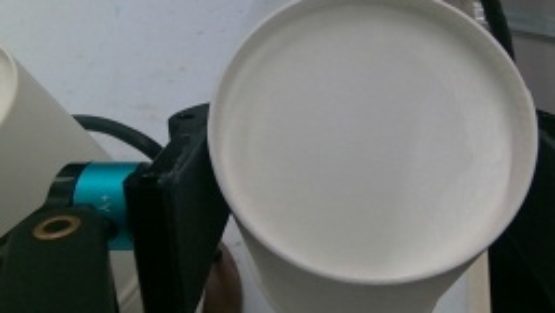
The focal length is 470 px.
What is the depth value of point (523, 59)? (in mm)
Looks like 1190 mm.
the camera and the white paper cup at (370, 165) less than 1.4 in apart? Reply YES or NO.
NO
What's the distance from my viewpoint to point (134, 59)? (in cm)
I'd say 39.3 cm.
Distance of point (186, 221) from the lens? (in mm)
About 82 mm from the camera.
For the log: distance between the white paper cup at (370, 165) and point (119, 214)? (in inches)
Looks like 1.7 in.
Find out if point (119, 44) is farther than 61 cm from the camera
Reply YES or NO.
NO
